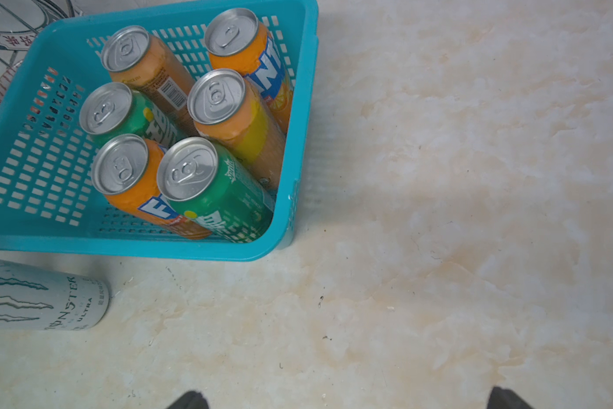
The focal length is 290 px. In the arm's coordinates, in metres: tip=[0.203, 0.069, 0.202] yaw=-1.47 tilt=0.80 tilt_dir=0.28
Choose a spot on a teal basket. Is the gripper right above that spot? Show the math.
Teal basket: pixel (116, 246)
Where the gripper would land: (387, 353)
Error right in the image ≈ -0.212 m
Error up in the image ≈ 0.079 m
Image right, in the arm's axes = (cos(yaw), sin(yaw)) = (cos(-1.47), sin(-1.47)) = (0.101, -0.995)
Image up, in the arm's axes = (-sin(yaw), cos(yaw)) = (0.995, 0.101)
Move = error right × image right + error up × image up = -0.212 × (0.101, -0.995) + 0.079 × (0.995, 0.101) = (0.057, 0.219) m
Target = tip + move = (0.203, 0.069) + (0.057, 0.219) = (0.260, 0.288) m
Distance to move = √(0.057² + 0.219²) = 0.226 m
Lined up (within 0.02 m)? 0.226 ≥ 0.02, so no
